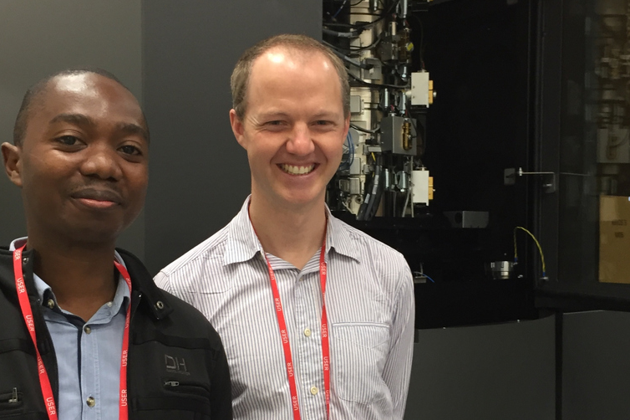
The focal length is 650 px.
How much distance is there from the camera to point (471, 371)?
2.52 metres

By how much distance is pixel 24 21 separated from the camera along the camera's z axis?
61.6 inches

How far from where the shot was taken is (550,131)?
3.08 metres

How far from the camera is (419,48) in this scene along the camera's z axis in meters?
3.37

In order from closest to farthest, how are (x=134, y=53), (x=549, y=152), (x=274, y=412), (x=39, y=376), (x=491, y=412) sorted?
(x=39, y=376)
(x=274, y=412)
(x=134, y=53)
(x=491, y=412)
(x=549, y=152)

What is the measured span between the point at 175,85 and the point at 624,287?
2088 millimetres

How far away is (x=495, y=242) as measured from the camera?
126 inches

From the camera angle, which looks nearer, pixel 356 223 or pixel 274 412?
pixel 274 412

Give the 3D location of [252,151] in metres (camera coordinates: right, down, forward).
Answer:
(-0.12, -0.12, 1.30)

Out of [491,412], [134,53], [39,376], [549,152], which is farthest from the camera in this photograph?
[549,152]

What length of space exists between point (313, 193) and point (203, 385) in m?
0.45

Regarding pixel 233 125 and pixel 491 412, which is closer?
pixel 233 125

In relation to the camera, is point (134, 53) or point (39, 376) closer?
point (39, 376)

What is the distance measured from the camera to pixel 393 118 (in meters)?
2.72

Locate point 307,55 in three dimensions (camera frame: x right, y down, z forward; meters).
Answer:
(-0.02, -0.31, 1.30)

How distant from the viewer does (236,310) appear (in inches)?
50.5

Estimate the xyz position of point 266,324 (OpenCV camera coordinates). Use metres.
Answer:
(-0.09, 0.22, 1.27)

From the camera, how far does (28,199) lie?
3.11 ft

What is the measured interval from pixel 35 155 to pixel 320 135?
557 mm

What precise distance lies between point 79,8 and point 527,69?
87.0 inches

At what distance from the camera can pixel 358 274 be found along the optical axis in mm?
1390

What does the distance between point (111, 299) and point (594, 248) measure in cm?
253

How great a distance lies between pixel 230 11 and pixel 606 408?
93.2 inches
